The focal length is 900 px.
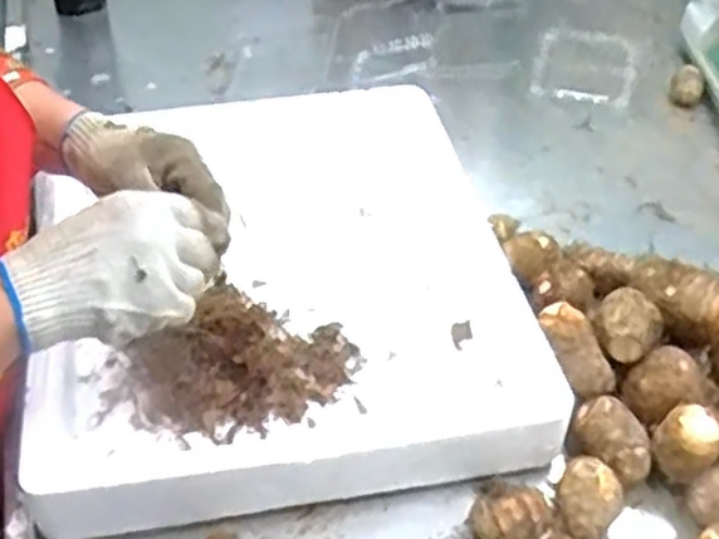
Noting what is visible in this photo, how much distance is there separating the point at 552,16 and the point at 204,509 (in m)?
0.78

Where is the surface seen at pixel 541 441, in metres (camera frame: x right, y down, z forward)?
(0.127, 0.121, 0.641)

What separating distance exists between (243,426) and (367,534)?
0.12m

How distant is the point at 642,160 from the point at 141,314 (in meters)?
0.61

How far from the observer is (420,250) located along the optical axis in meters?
0.81

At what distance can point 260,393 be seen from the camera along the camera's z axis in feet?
2.22

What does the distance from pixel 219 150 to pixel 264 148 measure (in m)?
0.04

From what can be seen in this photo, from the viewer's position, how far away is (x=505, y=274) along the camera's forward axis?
0.77 meters

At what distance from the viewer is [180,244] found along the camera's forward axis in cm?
54.6

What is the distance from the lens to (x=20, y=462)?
0.59 metres

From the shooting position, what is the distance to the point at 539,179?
946 millimetres

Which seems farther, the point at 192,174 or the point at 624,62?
the point at 624,62

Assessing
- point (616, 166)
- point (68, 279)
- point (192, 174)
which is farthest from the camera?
point (616, 166)

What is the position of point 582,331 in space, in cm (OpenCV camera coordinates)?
(16.6, 4.6, 68.2)

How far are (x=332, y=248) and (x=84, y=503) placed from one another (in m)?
0.33

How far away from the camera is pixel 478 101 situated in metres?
1.06

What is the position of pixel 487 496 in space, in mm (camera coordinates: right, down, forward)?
(88, 157, 629)

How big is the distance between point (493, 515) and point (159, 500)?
0.22m

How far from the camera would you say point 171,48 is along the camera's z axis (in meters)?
1.13

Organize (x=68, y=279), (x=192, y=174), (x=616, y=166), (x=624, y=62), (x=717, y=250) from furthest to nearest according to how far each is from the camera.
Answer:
(x=624, y=62), (x=616, y=166), (x=717, y=250), (x=192, y=174), (x=68, y=279)

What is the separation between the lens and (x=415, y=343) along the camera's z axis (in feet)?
2.40

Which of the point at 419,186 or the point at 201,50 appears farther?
the point at 201,50
